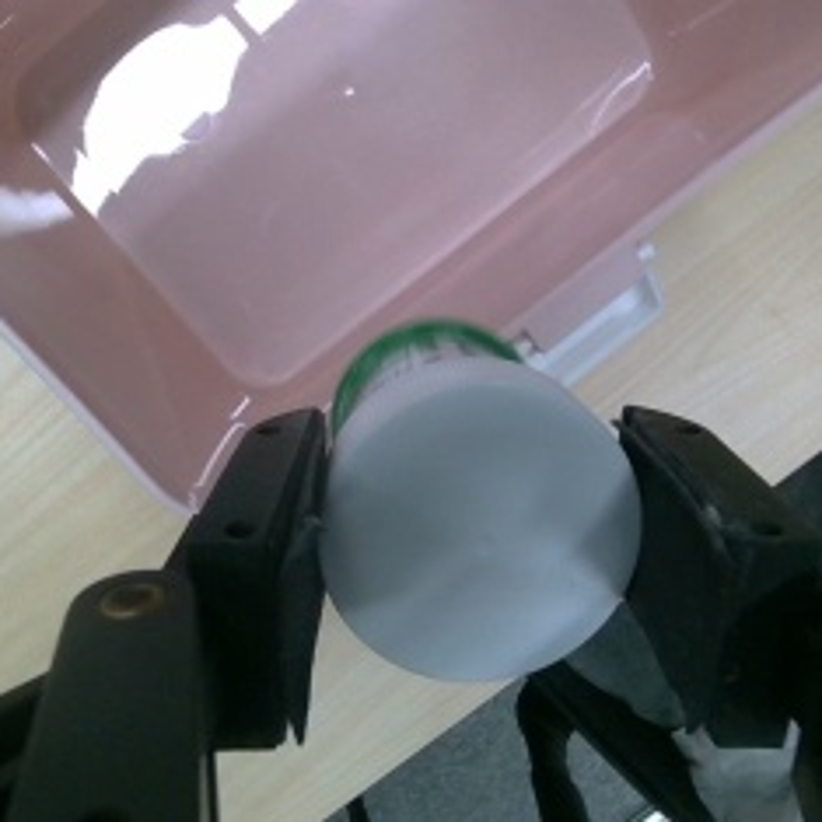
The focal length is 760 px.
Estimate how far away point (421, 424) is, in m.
0.09
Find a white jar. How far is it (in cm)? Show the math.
Pixel: (477, 526)
Edge pixels: (327, 490), (641, 516)
Apparent size = sqrt((641 - 327)^2 + (516 - 490)^2) = 315 px
Actual size: about 3.8 cm
Depth = focal length * actual size / apparent size = 760 * 3.8 / 315 = 9.2 cm
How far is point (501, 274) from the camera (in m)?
0.24
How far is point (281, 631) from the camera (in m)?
0.07
